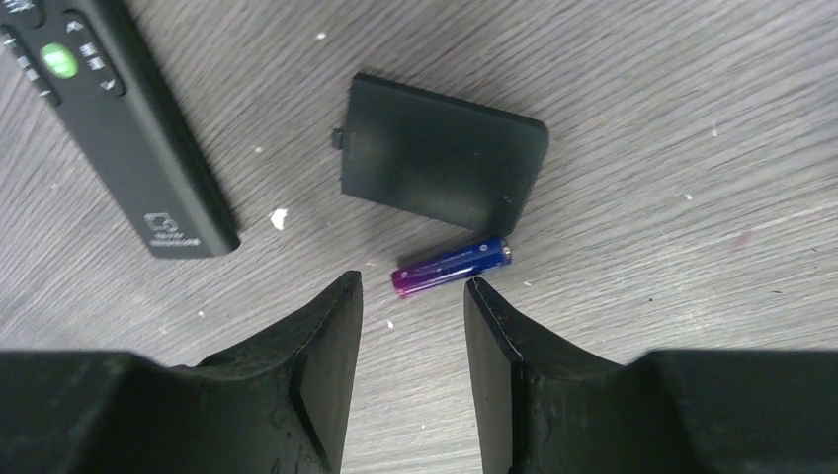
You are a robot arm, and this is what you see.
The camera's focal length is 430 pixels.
Is the slim black remote control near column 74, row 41 sitting left or right of the fingertips? Answer: left
From the wrist camera view, is the purple battery on the gripper's left side? True or false? Answer: false
What's the remaining forward stroke to the slim black remote control? Answer: 0.031 metres
